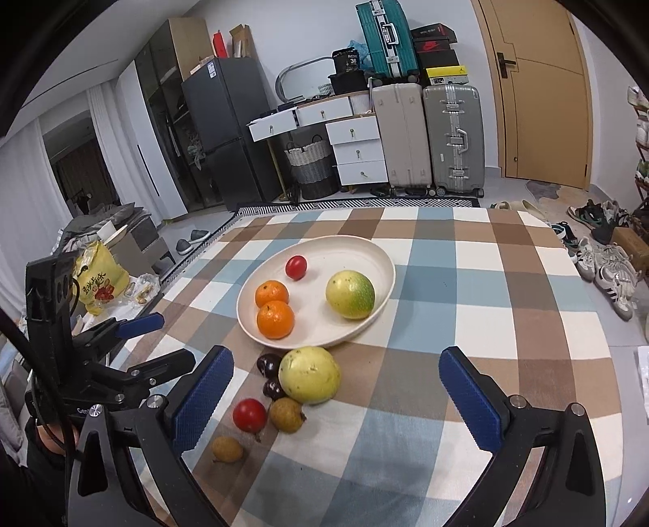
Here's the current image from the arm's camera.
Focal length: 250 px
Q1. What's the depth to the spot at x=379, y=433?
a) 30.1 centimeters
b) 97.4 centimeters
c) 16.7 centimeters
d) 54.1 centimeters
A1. c

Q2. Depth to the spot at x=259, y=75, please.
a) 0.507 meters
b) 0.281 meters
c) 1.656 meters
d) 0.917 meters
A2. c

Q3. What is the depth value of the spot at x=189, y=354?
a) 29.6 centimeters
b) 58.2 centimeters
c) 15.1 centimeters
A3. c

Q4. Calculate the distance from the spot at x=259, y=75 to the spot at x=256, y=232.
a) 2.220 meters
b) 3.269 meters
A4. a

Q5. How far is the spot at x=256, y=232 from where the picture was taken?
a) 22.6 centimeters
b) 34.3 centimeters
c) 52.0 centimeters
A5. c

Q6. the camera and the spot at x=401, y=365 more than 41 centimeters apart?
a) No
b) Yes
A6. a

